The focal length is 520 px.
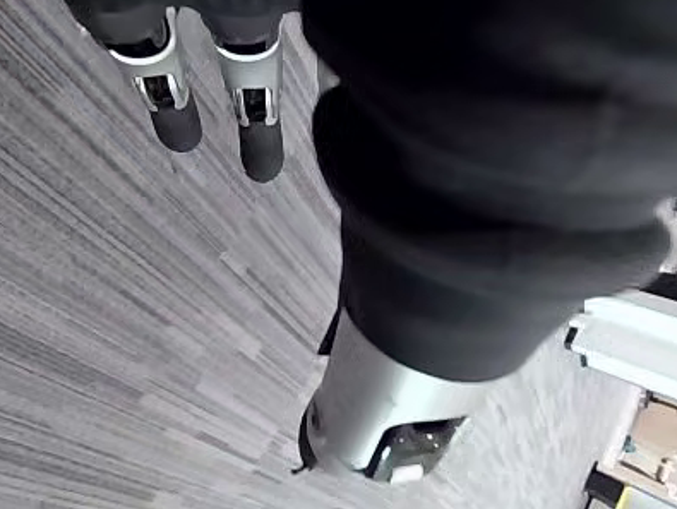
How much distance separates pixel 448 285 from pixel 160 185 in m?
0.641

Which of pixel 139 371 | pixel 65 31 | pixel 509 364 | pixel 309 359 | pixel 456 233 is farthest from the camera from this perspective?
pixel 309 359

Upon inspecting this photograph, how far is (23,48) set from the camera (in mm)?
498

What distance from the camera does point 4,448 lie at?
2.037 ft

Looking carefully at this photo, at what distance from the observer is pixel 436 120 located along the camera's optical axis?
6.2 cm

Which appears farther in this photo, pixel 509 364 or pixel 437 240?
pixel 509 364

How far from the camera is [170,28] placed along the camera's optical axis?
129mm

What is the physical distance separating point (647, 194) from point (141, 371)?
76.3 cm

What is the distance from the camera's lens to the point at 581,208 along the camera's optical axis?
0.064m

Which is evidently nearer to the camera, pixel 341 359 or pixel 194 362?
pixel 341 359

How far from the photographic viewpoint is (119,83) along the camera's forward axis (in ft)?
1.900

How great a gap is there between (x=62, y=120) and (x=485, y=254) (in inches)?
23.23

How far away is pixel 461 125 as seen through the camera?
61 millimetres

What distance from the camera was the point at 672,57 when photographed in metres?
0.052

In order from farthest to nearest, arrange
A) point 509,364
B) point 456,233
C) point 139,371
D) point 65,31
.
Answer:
1. point 139,371
2. point 65,31
3. point 509,364
4. point 456,233

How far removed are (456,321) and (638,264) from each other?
2.5cm

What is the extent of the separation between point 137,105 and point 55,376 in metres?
0.346

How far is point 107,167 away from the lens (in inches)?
23.60

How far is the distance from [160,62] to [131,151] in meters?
0.518

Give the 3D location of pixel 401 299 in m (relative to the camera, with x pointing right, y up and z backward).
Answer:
(0.010, -0.007, -0.082)

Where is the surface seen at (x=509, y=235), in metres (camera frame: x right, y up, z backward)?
(0.022, 0.002, -0.067)

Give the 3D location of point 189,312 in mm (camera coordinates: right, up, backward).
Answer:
(-219, -87, -766)
